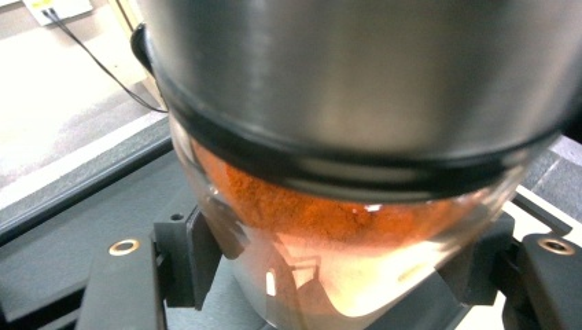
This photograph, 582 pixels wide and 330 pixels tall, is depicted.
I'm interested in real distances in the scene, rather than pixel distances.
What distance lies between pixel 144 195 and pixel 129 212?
0.110 ft

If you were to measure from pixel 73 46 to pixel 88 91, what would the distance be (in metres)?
0.248

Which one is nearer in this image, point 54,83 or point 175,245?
point 175,245

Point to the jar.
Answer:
[343,212]

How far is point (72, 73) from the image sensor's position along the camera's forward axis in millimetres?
1626

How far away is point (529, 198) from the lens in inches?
19.91

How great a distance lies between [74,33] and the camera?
5.109ft

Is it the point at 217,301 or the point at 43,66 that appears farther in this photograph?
the point at 43,66

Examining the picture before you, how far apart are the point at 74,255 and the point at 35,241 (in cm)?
7.6

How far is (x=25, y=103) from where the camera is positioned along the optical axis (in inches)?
60.80

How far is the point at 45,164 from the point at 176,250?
174.8 cm

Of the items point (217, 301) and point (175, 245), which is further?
point (217, 301)

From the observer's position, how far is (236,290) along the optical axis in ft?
1.320

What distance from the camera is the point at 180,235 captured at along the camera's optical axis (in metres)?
0.075

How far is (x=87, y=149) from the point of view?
57.03 inches

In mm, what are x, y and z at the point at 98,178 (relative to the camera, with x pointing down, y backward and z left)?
(21, -464, 301)

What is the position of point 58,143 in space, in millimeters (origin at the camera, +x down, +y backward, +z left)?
(-104, -1477, 1160)

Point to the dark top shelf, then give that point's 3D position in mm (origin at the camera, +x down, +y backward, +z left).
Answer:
(83, 227), at (97, -454, 318)

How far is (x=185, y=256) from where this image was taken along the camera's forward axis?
76mm
